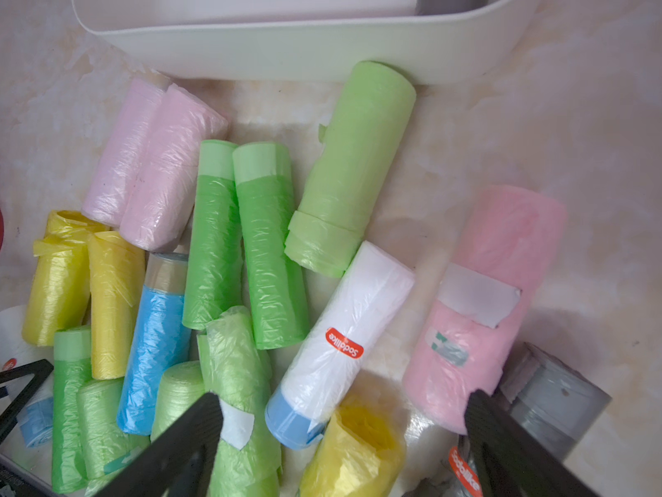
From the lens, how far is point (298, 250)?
0.19m

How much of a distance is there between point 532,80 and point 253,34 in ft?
0.64

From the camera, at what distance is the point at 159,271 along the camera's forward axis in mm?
243

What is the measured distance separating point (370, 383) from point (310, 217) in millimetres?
132

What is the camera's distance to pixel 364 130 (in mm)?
184

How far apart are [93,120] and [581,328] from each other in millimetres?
522

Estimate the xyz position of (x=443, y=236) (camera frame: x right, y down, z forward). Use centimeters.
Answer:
(8.5, -0.9, 20.6)

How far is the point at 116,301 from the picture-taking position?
0.854 ft

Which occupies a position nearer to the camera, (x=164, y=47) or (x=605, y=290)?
(x=605, y=290)

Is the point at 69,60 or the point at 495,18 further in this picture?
the point at 69,60

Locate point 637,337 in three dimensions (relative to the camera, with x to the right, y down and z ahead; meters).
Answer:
(0.190, 0.051, 0.166)

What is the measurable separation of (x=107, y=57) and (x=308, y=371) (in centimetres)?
41.7

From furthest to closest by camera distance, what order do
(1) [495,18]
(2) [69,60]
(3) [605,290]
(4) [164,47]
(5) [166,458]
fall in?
1. (2) [69,60]
2. (4) [164,47]
3. (3) [605,290]
4. (1) [495,18]
5. (5) [166,458]

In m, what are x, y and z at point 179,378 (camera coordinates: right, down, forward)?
(-0.125, 0.100, 0.232)

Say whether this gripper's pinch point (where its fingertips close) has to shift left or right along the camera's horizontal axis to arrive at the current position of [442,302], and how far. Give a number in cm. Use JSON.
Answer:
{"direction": "right", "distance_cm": 6.5}

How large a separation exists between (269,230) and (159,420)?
17.3cm

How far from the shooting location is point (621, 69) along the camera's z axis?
17.4 cm

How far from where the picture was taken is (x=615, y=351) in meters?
0.17

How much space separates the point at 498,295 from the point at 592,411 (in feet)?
0.25

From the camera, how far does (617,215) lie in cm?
17.2

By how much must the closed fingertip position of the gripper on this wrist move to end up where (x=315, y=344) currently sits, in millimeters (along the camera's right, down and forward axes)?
(-13, 11, 99)

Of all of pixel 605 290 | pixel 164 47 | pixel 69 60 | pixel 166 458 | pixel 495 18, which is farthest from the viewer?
pixel 69 60

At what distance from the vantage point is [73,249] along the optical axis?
284 mm

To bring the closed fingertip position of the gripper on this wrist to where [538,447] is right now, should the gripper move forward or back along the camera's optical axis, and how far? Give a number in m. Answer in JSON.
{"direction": "back", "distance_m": 0.028}

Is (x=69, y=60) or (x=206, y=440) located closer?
(x=206, y=440)

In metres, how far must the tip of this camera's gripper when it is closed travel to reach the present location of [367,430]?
0.12

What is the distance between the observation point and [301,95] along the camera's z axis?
0.25 metres
